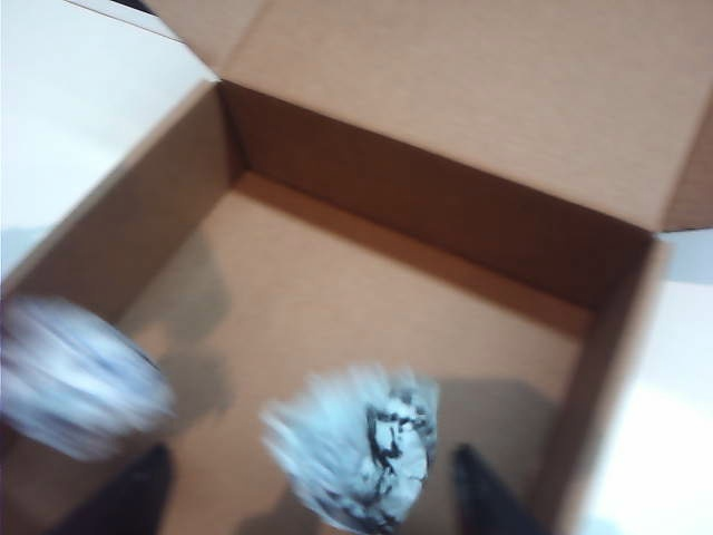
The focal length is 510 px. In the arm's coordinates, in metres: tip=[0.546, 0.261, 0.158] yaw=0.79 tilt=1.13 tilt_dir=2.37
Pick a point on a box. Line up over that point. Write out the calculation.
Box: at (429, 186)
Going straight down, the gripper lands at: (328, 489)
Gap right in the image ≈ 0.032 m
Gap up in the image ≈ 0.126 m
Image right, in the arm's axes = (cos(yaw), sin(yaw)) = (cos(0.79), sin(0.79)) = (0.704, 0.710)
Image up, in the arm's axes = (-sin(yaw), cos(yaw)) = (-0.710, 0.704)
Move = gap right × image right + gap up × image up = 0.032 × (0.704, 0.710) + 0.126 × (-0.710, 0.704) = (-0.067, 0.111) m
Goal = tip + move = (0.546, 0.261) + (-0.067, 0.111) = (0.479, 0.372) m
Distance to move = √((-0.067)² + 0.111²) = 0.130 m
Lined up before moving (within 0.02 m)? 0.130 ≥ 0.02, so no
